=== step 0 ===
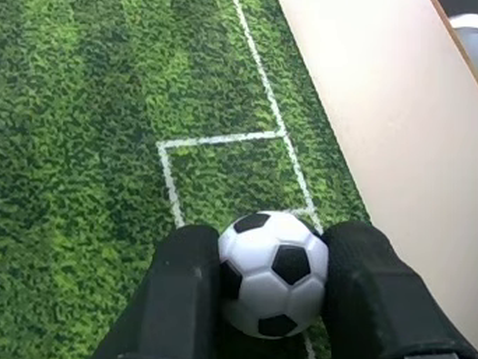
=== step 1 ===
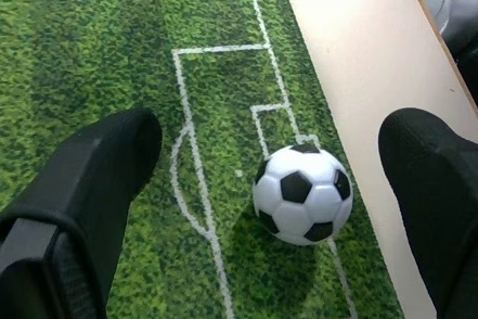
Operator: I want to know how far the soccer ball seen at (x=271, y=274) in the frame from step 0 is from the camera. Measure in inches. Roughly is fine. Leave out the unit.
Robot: 3
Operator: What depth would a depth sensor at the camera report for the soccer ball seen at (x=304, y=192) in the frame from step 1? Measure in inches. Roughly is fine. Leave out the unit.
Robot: 3
